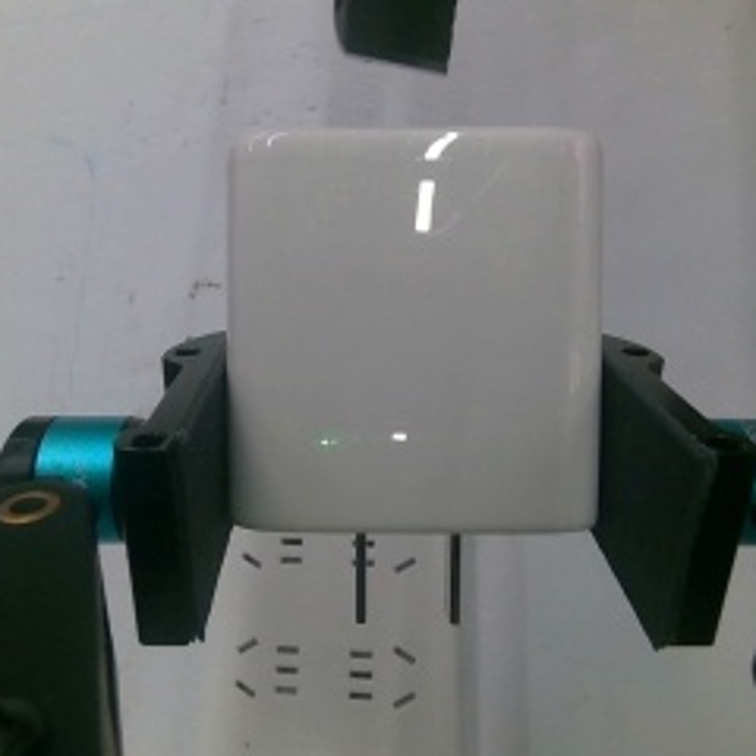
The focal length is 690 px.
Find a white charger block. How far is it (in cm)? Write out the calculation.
Location: (414, 272)
Opposite edges: (414, 130), (414, 530)
Span in pixels = 530 − 130 = 400 px
Actual span ≈ 5.1 cm
Depth = focal length × actual span ÷ span in pixels = 690 × 5.1 ÷ 400 = 8.8 cm
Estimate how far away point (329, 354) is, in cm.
8.7
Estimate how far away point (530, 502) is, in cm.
8.7
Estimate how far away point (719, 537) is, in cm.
7.2
